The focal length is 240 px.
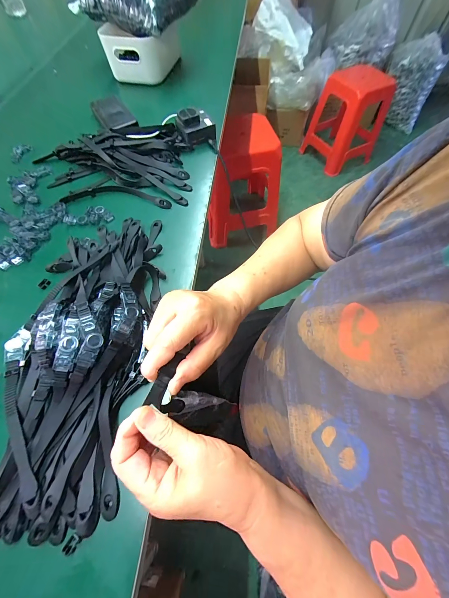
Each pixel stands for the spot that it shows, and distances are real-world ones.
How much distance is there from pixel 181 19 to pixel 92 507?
1.078m

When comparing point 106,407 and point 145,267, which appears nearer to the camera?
point 106,407

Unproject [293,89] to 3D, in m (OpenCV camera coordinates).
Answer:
(0.460, -1.401, 1.614)

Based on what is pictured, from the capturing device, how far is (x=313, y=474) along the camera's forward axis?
21.9 cm

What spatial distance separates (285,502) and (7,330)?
434 mm

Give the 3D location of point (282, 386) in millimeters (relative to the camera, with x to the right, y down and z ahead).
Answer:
(71, 107, 295)

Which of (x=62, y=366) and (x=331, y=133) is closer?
(x=62, y=366)

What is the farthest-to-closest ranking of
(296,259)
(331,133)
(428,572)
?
(331,133), (296,259), (428,572)

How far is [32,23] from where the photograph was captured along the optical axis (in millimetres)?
1040

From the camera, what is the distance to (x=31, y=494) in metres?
0.251

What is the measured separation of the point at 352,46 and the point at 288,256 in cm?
268.7

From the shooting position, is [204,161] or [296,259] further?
[204,161]

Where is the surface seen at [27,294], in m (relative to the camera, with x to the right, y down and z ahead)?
(-0.318, -0.008, 0.390)

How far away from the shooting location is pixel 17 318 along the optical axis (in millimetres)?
373

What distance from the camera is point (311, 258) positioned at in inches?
14.28

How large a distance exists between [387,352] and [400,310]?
0.033 metres

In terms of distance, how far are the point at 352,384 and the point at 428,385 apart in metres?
0.062

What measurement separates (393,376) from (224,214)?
3.932 feet

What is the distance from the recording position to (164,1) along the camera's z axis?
0.598 m

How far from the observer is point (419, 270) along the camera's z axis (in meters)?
0.176

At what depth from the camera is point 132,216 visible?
0.453 m

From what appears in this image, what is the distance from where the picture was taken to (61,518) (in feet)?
0.833

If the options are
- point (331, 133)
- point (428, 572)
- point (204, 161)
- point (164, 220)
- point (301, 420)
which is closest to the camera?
point (428, 572)
